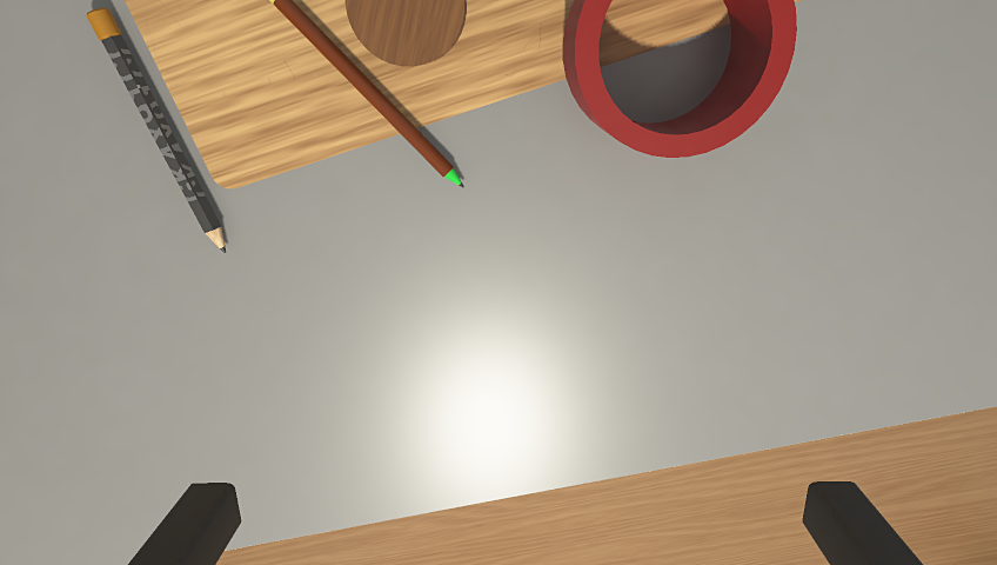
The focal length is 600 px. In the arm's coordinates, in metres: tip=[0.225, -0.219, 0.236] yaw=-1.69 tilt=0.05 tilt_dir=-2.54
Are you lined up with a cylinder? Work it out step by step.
Cylinder: pixel (407, 28)
Where the gripper would land: (499, 205)
Gap right in the image ≈ -0.042 m
Gap up in the image ≈ 0.092 m
Image right, in the arm's axes = (cos(yaw), sin(yaw)) = (cos(-1.69), sin(-1.69)) = (-0.119, -0.993)
Image up, in the arm's axes = (-sin(yaw), cos(yaw)) = (0.993, -0.119)
Move = gap right × image right + gap up × image up = -0.042 × (-0.119, -0.993) + 0.092 × (0.993, -0.119) = (0.096, 0.031) m
Target = tip + move = (0.225, -0.219) + (0.096, 0.031) = (0.321, -0.188) m
Distance to move = √(0.096² + 0.031²) = 0.101 m
Lined up (within 0.02 m)? 0.101 ≥ 0.02, so no
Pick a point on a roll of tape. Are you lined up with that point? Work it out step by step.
Roll of tape: pixel (720, 110)
Where the gripper would land: (499, 205)
Gap right in the image ≈ 0.106 m
Gap up in the image ≈ 0.053 m
Image right, in the arm's axes = (cos(yaw), sin(yaw)) = (cos(-1.69), sin(-1.69)) = (-0.119, -0.993)
Image up, in the arm's axes = (-sin(yaw), cos(yaw)) = (0.993, -0.119)
Move = gap right × image right + gap up × image up = 0.106 × (-0.119, -0.993) + 0.053 × (0.993, -0.119) = (0.040, -0.112) m
Target = tip + move = (0.225, -0.219) + (0.040, -0.112) = (0.265, -0.331) m
Distance to move = √(0.040² + (-0.112)²) = 0.119 m
Lined up (within 0.02 m)? 0.119 ≥ 0.02, so no
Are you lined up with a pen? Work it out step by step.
Pen: pixel (367, 88)
Where the gripper would land: (499, 205)
Gap right in the image ≈ -0.066 m
Gap up in the image ≈ 0.065 m
Image right, in the arm's axes = (cos(yaw), sin(yaw)) = (cos(-1.69), sin(-1.69)) = (-0.119, -0.993)
Image up, in the arm's axes = (-sin(yaw), cos(yaw)) = (0.993, -0.119)
Move = gap right × image right + gap up × image up = -0.066 × (-0.119, -0.993) + 0.065 × (0.993, -0.119) = (0.072, 0.058) m
Target = tip + move = (0.225, -0.219) + (0.072, 0.058) = (0.297, -0.161) m
Distance to move = √(0.072² + 0.058²) = 0.092 m
Lined up (within 0.02 m)? 0.092 ≥ 0.02, so no
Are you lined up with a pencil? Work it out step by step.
Pencil: pixel (155, 121)
Where the gripper would land: (499, 205)
Gap right in the image ≈ -0.176 m
Gap up in the image ≈ 0.050 m
Image right, in the arm's axes = (cos(yaw), sin(yaw)) = (cos(-1.69), sin(-1.69)) = (-0.119, -0.993)
Image up, in the arm's axes = (-sin(yaw), cos(yaw)) = (0.993, -0.119)
Move = gap right × image right + gap up × image up = -0.176 × (-0.119, -0.993) + 0.050 × (0.993, -0.119) = (0.071, 0.169) m
Target = tip + move = (0.225, -0.219) + (0.071, 0.169) = (0.296, -0.050) m
Distance to move = √(0.071² + 0.169²) = 0.183 m
Lined up (within 0.02 m)? 0.183 ≥ 0.02, so no
